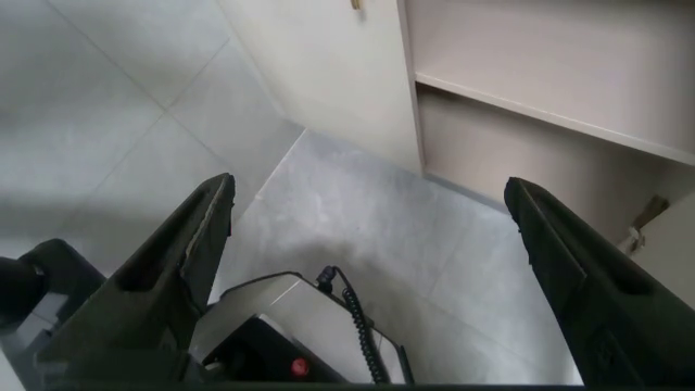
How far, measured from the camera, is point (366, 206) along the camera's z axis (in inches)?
35.93

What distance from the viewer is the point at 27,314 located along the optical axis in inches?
18.31

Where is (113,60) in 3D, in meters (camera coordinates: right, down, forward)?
(-0.394, -0.228, 0.600)

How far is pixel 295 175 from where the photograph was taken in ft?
3.34

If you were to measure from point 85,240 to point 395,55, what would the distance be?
0.68 m

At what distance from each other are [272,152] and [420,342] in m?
0.62

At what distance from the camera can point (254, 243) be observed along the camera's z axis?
989 mm

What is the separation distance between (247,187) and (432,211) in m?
0.50

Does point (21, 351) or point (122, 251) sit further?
point (122, 251)

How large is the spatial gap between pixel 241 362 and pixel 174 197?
1.326 feet

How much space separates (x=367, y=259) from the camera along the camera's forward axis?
2.802ft

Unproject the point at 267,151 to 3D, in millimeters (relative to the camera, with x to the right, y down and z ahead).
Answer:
(-218, -120, 986)

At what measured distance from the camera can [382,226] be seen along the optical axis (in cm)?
87.9

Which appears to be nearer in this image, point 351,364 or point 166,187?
point 351,364

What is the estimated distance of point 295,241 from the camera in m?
0.94

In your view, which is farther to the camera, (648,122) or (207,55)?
(207,55)

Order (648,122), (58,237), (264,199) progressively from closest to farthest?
(648,122)
(58,237)
(264,199)

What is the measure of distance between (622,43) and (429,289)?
540 millimetres

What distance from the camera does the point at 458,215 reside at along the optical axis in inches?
31.72

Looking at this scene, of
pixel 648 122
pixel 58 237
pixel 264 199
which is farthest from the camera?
pixel 264 199

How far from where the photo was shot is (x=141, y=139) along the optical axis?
0.69m

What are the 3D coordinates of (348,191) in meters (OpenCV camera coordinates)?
(0.003, -0.008, 0.946)

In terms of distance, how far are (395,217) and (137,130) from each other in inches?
22.93
